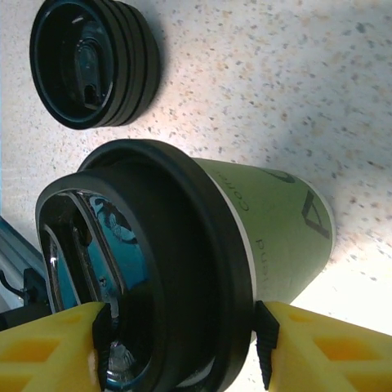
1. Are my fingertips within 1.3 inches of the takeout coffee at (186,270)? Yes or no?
Yes.
